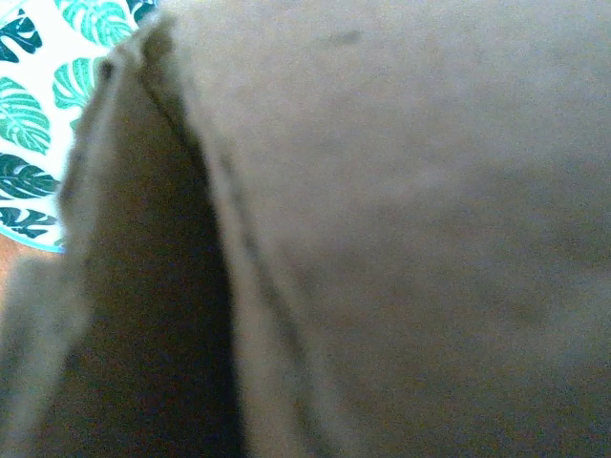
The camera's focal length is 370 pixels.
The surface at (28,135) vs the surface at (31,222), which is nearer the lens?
the surface at (31,222)
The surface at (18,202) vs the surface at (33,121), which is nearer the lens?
the surface at (18,202)
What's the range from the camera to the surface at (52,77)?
166mm
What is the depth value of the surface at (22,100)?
159mm
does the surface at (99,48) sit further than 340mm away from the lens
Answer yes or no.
no
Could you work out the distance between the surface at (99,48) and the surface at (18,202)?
82mm
